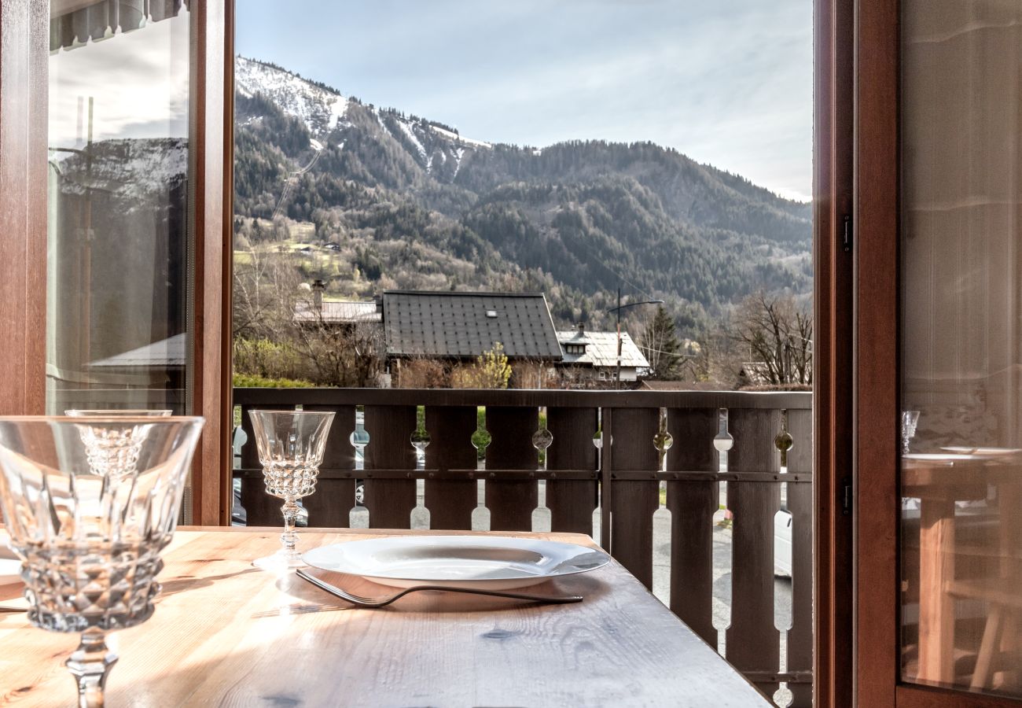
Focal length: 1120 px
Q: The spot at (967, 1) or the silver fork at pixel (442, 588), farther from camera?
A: the spot at (967, 1)
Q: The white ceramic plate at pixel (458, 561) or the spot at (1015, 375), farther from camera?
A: the spot at (1015, 375)
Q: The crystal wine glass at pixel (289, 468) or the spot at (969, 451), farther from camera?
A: the spot at (969, 451)
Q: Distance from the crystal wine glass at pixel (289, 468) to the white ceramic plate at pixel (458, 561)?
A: 7.1 in
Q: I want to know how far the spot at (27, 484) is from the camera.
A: 26.8 in
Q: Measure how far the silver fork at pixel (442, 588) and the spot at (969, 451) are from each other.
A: 33.7 in
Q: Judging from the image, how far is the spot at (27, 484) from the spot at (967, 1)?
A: 50.9 in
